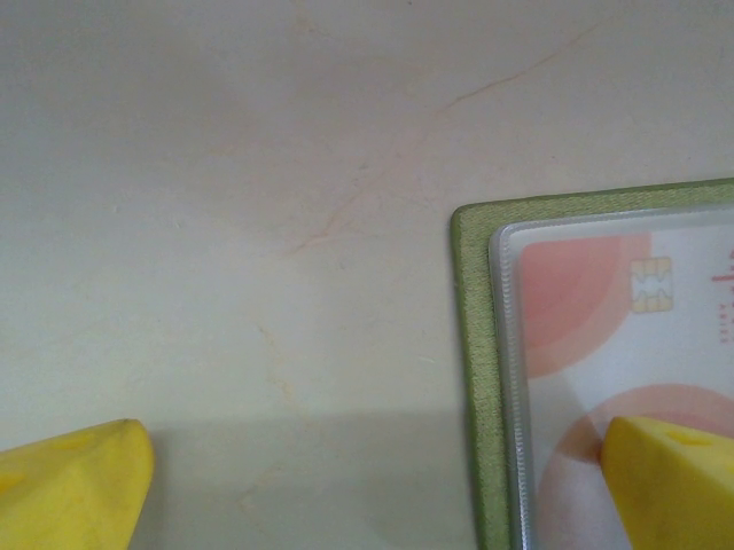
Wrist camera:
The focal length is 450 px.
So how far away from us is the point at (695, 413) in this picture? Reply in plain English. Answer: Along the camera's viewing axis, the point at (695, 413) is 9.3 cm out.
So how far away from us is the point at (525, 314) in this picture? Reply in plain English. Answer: Along the camera's viewing axis, the point at (525, 314) is 9.5 cm out.
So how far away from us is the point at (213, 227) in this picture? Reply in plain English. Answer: Along the camera's viewing axis, the point at (213, 227) is 10.0 cm out.
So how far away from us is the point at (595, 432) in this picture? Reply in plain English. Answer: Along the camera's viewing axis, the point at (595, 432) is 9.5 cm out.
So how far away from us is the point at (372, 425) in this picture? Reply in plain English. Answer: Along the camera's viewing axis, the point at (372, 425) is 10.2 cm out.
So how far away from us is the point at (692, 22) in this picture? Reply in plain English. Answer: Along the camera's viewing axis, the point at (692, 22) is 9.8 cm out.
